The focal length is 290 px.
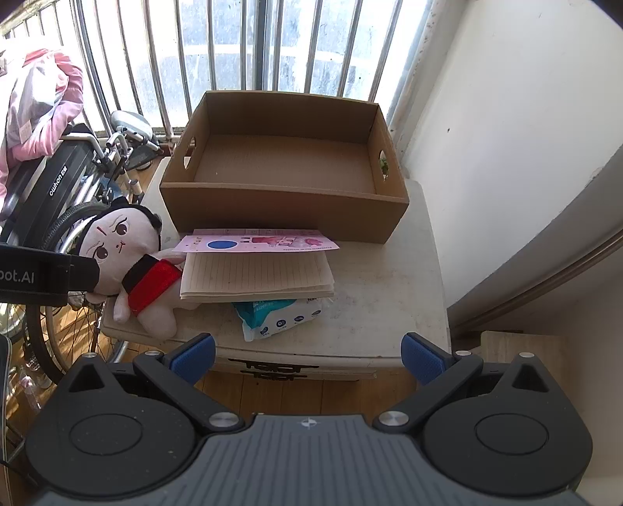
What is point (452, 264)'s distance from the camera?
0.761 meters

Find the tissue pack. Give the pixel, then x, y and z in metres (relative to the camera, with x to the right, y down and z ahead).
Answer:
[277, 317], at (-0.041, 0.067, 0.365)

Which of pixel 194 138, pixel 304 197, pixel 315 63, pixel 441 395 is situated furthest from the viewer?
pixel 315 63

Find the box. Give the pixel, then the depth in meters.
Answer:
(280, 210), 0.427 meters

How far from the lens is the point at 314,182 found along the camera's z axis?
1.784ft

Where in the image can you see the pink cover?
(257, 245)

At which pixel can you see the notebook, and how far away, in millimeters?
(257, 278), 343 millimeters

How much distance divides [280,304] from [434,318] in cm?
26.2

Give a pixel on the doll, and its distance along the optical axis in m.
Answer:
(132, 265), 0.344 m

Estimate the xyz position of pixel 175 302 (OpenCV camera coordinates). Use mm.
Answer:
(-188, 51, 375)

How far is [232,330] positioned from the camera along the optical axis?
401 mm

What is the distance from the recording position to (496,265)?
0.563 metres

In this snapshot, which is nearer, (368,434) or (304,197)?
(368,434)

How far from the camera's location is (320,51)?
804 mm

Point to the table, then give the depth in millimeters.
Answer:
(389, 296), 457 millimeters

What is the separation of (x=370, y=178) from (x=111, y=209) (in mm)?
483

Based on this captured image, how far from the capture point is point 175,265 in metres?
0.383

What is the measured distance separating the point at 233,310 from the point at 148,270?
5.41 inches

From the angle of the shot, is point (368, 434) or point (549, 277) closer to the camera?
point (368, 434)

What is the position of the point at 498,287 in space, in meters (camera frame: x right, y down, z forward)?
(0.482, 0.055, 0.627)

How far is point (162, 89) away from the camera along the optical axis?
2.893ft

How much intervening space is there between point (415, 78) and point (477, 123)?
36.6cm

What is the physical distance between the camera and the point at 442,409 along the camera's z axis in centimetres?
5.7
